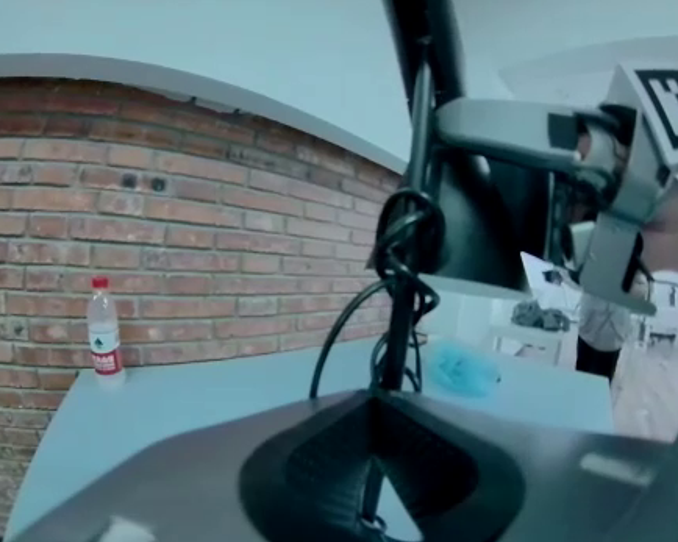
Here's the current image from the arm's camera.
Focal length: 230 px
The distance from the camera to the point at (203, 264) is 569 mm.
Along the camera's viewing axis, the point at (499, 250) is 115 mm out.
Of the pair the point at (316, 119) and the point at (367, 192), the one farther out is the point at (367, 192).
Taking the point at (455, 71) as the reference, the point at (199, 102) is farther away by 380 mm.
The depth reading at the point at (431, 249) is 116 mm.
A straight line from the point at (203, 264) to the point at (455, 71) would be 626 mm long.
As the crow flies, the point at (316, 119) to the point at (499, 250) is 622 mm.
